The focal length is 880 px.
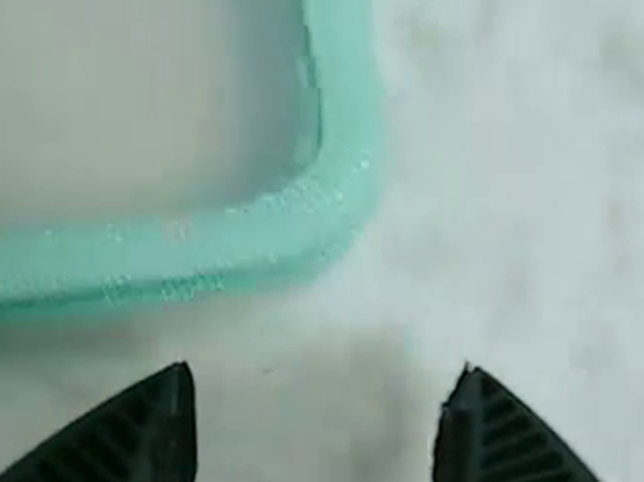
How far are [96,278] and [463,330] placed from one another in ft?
0.209

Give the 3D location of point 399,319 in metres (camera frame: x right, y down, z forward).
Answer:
(0.013, 0.014, 0.155)

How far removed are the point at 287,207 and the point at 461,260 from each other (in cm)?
3.3

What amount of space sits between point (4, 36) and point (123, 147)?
0.106ft

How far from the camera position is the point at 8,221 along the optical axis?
15.5cm

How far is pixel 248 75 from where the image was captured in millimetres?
160

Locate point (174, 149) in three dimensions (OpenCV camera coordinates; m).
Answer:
(-0.027, -0.017, 0.158)

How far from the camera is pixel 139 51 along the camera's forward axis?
161mm

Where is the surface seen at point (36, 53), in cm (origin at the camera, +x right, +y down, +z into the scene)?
(-5.3, -3.5, 16.2)

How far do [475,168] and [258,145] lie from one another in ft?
0.128

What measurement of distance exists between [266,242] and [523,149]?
50 mm

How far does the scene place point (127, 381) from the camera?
151 mm

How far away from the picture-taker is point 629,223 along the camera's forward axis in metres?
0.159

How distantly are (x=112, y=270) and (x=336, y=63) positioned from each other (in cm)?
5.3

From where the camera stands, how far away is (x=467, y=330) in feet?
0.508

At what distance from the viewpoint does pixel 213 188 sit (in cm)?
15.6

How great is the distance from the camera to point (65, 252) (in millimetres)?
146

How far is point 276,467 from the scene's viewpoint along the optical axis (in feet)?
0.488
